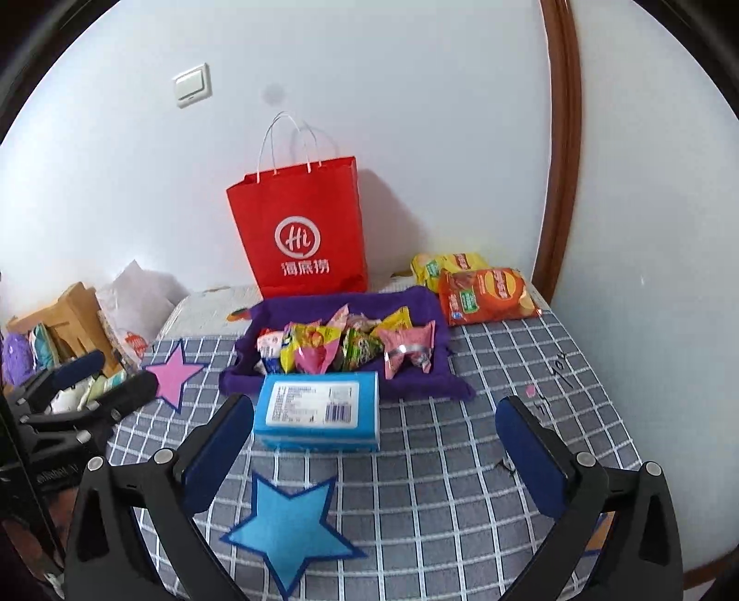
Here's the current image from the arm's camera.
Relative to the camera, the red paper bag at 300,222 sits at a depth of 47 cm.
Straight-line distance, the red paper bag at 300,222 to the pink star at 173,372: 38 cm.
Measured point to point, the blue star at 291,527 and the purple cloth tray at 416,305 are 42 cm apart.
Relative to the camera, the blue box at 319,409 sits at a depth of 32 cm.
